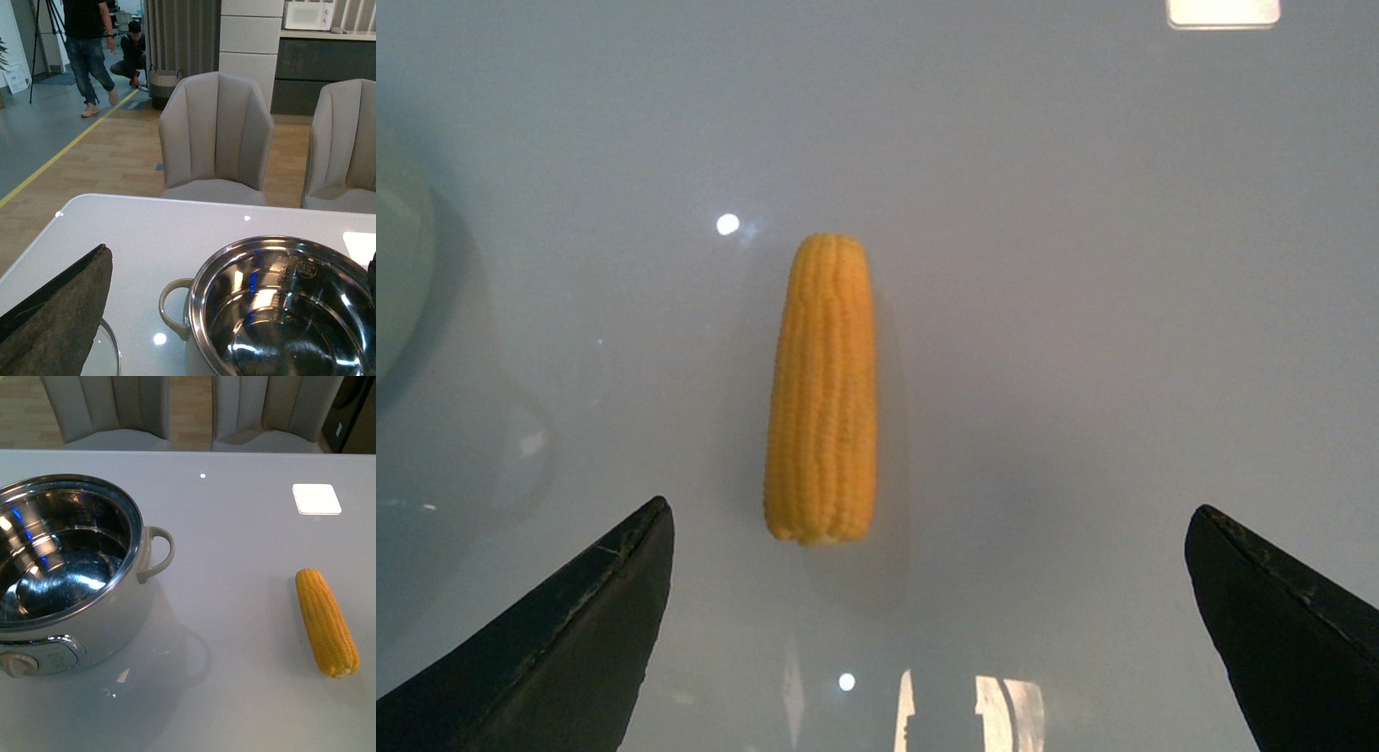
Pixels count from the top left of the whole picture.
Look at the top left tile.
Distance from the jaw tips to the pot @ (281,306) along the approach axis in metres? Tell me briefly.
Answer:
Looks like 0.233 m.
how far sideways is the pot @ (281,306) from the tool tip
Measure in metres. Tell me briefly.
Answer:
Close to 0.096 m to the right.
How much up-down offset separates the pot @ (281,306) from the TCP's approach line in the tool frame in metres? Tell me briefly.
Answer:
0.301 m down in the wrist view.
